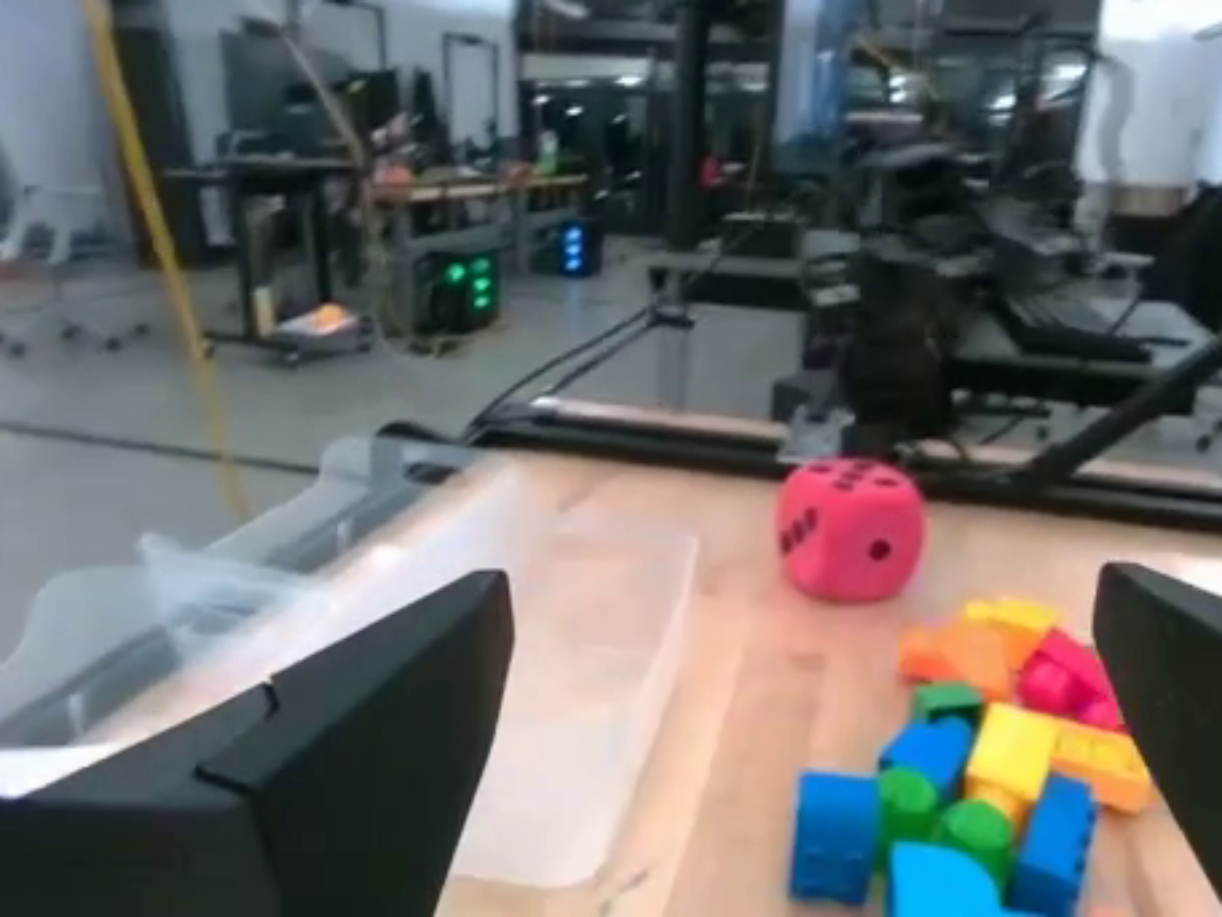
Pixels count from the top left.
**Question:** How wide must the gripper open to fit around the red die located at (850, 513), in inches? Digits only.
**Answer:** 3.9

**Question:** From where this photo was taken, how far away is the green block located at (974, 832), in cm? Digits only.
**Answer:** 34.3

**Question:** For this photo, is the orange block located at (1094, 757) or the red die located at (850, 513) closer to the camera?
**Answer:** orange block

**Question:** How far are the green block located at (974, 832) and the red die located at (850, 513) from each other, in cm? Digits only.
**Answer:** 24.8

